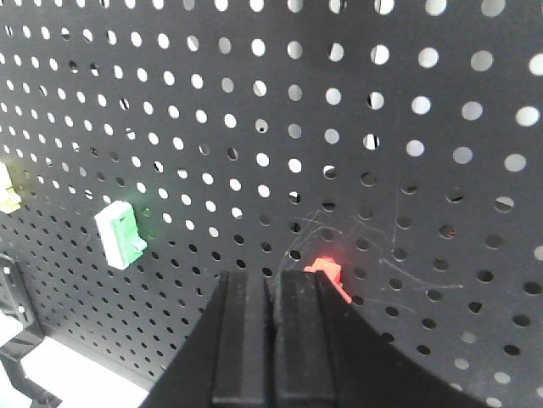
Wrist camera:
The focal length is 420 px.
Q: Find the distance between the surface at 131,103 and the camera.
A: Approximately 21.3 cm.
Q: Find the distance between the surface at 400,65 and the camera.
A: Approximately 15.1 cm.
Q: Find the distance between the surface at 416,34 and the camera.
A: Approximately 14.5 cm.
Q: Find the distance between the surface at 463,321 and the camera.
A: Approximately 18.1 cm.
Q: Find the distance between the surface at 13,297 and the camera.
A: Approximately 39.6 cm.
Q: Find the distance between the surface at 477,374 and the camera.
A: Approximately 18.8 cm.
